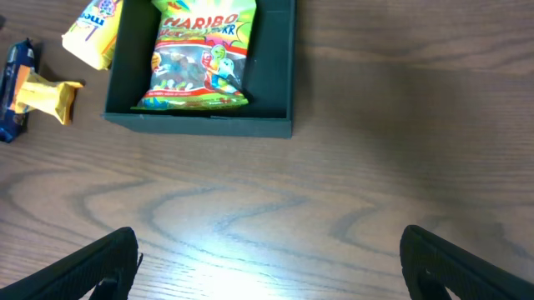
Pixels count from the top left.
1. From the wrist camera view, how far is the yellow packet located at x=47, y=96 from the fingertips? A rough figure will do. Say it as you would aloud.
Thirty-nine centimetres
